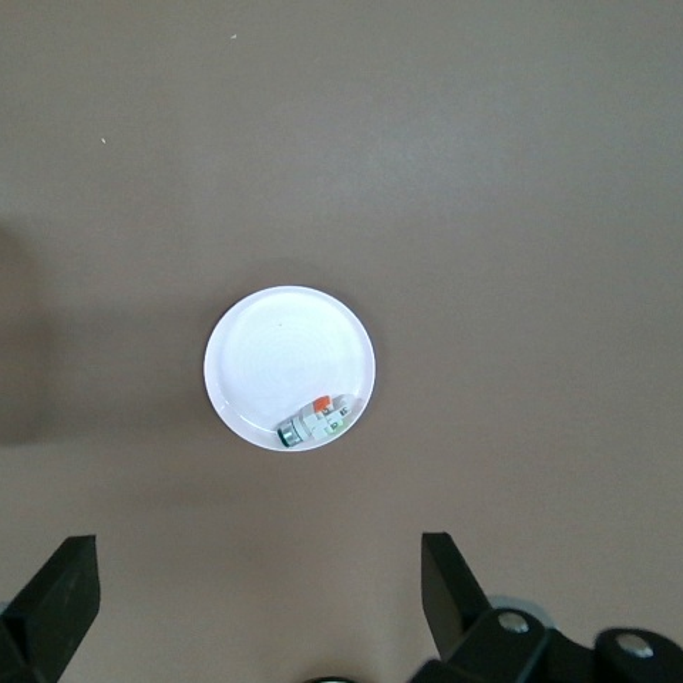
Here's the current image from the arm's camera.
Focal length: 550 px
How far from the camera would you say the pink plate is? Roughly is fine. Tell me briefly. The camera depth at the pink plate is 610 mm.
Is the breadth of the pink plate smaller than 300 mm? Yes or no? yes
